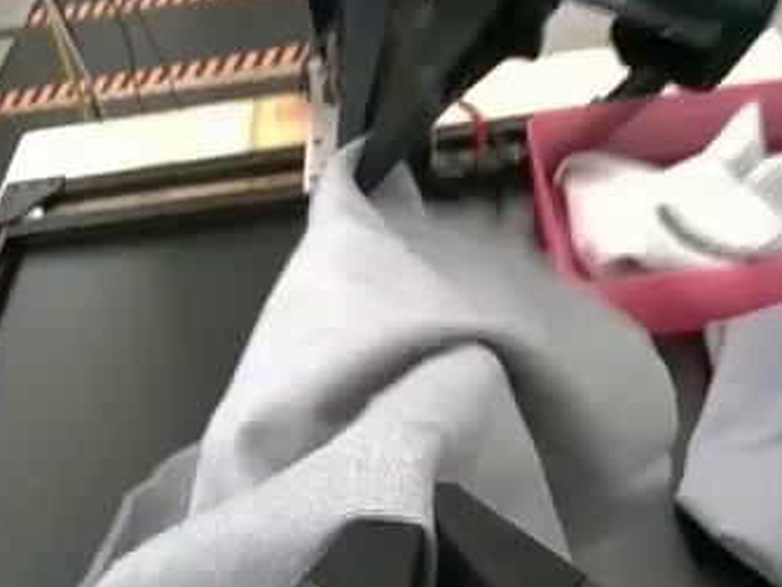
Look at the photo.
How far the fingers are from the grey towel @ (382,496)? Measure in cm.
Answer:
1.4
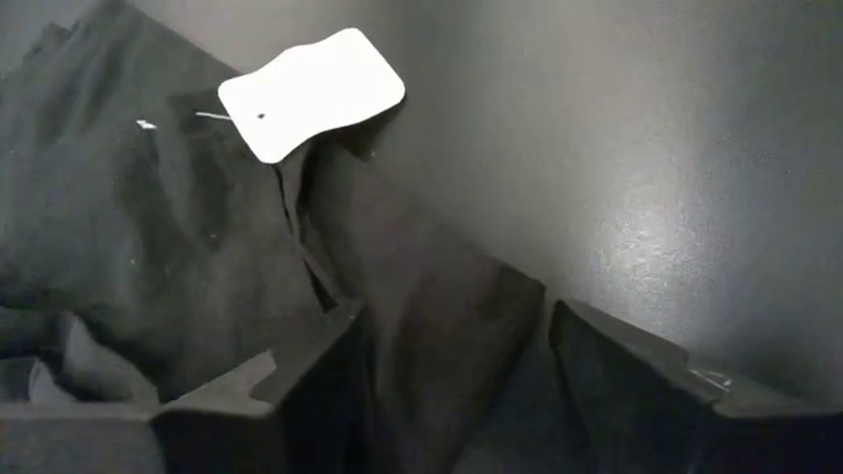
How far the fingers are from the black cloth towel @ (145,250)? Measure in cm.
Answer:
9.4
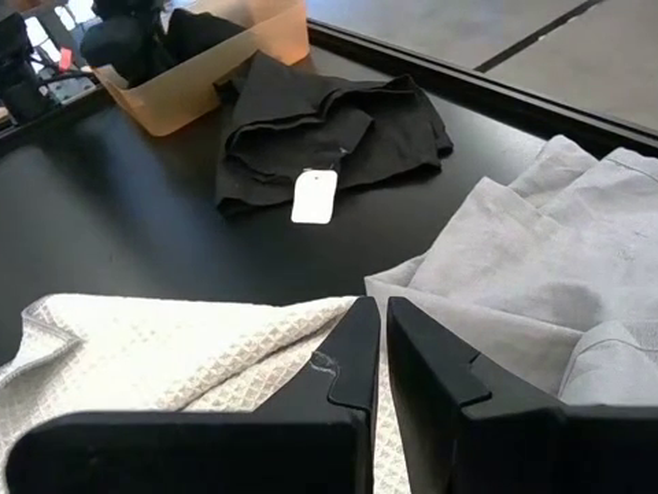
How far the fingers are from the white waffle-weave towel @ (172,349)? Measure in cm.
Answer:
23.9
